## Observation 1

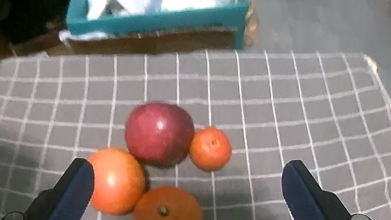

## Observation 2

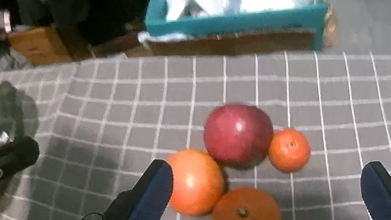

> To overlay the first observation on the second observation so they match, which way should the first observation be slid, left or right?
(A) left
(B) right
(B)
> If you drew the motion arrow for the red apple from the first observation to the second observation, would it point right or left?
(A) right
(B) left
(A)
